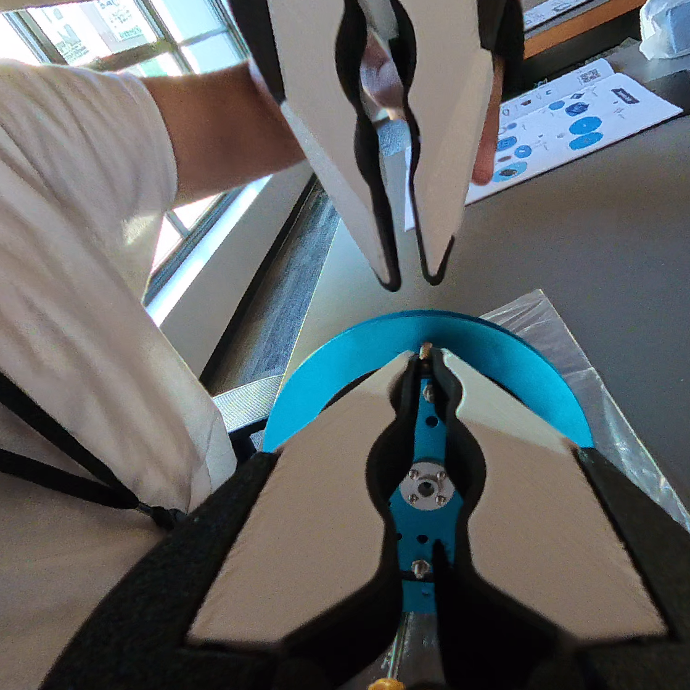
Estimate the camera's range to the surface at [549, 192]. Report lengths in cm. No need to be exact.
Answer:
45 centimeters
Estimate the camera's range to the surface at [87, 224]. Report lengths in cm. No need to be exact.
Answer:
43 centimeters
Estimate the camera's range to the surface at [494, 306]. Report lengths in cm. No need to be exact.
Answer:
35 centimeters
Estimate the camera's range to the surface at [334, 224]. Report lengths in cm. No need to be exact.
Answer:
344 centimeters
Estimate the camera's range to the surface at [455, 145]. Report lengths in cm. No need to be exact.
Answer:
15 centimeters
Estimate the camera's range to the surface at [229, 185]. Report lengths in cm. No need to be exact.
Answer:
49 centimeters
